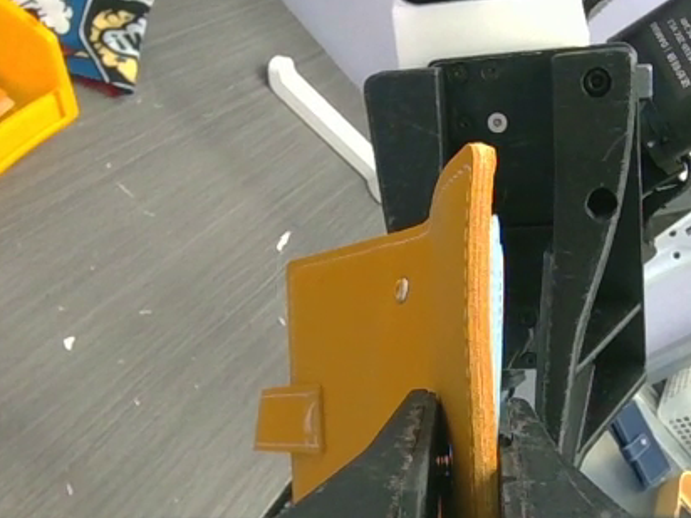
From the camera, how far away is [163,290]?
0.619 meters

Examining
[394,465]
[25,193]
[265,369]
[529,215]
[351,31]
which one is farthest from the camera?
[351,31]

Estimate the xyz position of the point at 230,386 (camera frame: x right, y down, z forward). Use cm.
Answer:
(-9.1, 10.4, 60.7)

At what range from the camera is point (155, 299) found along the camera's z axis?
61.0cm

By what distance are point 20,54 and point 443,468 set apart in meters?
0.564

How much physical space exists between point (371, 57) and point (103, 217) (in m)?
0.430

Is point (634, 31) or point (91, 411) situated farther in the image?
point (91, 411)

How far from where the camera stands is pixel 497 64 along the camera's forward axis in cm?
20.3

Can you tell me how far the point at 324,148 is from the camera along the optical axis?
83.2cm

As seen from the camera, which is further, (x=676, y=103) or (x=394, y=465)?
(x=676, y=103)

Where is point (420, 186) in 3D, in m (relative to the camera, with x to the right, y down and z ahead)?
(0.021, -0.020, 0.202)

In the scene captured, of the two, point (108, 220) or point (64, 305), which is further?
point (108, 220)

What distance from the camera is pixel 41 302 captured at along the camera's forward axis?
55.6 cm

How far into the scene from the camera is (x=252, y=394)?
2.015 feet

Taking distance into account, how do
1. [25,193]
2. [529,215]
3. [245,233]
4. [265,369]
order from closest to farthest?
[529,215] → [25,193] → [265,369] → [245,233]

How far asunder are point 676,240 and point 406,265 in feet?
1.490

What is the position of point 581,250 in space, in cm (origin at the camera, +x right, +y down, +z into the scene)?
(6.0, -0.2, 18.0)

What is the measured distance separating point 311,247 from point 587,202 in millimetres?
567

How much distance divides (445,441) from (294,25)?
85.6 cm

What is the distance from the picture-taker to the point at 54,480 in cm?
49.6

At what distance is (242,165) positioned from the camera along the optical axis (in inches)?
29.33

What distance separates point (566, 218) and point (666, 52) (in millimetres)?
115

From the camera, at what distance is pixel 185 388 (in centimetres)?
58.3
